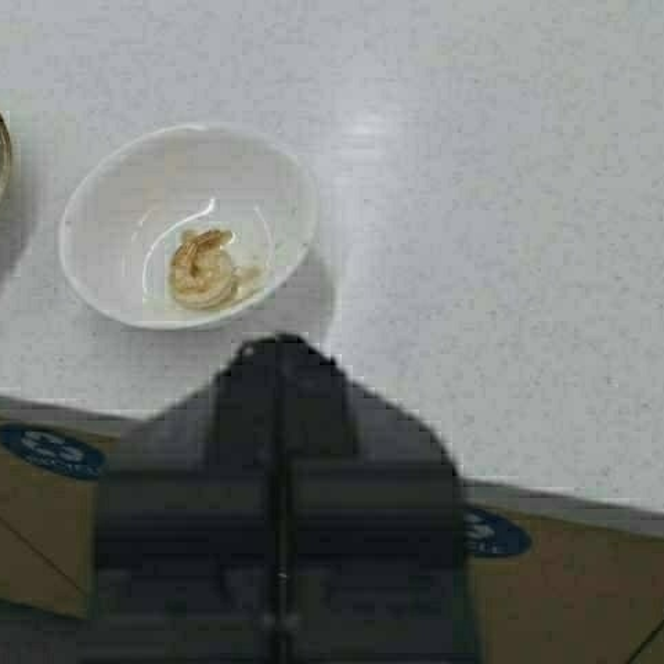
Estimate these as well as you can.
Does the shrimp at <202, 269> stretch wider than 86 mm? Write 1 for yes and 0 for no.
0
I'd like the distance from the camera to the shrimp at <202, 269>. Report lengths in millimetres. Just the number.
478
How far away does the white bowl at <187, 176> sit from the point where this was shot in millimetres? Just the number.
511
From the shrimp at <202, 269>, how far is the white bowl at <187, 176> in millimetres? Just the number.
65
